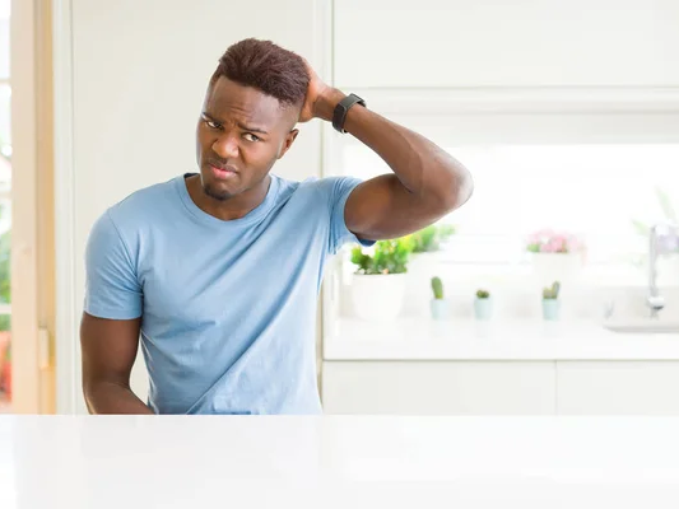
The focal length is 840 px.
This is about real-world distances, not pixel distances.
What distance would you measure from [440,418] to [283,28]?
160cm

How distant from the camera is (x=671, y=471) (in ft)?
2.81

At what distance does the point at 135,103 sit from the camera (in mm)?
2429

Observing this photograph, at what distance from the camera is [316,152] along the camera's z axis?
2.42 m

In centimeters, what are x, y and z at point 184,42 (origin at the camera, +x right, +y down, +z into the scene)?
(-44, -61, 241)

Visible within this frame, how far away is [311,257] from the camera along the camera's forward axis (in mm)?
1496

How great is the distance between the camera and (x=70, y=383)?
245 cm

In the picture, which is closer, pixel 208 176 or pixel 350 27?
pixel 208 176

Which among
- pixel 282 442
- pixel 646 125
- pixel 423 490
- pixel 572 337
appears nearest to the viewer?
pixel 423 490

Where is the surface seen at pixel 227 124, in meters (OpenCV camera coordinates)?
(-0.18, -0.21, 1.34)

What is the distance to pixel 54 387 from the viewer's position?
2534mm

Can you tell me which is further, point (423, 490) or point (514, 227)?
point (514, 227)

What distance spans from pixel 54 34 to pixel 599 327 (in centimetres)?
186

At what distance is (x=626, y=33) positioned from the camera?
8.05 ft

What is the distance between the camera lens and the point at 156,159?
2.44 meters

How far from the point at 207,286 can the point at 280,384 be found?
0.69ft

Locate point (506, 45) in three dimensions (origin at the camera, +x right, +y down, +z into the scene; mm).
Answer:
(483, -607, 2446)

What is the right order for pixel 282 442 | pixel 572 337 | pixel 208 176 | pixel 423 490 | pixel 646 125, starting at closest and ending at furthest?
pixel 423 490
pixel 282 442
pixel 208 176
pixel 572 337
pixel 646 125

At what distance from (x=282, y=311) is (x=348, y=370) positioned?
0.96m

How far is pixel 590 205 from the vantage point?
10.2ft

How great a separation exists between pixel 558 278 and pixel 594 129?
543mm

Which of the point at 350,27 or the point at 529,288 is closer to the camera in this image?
the point at 350,27

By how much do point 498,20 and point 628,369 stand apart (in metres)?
1.06
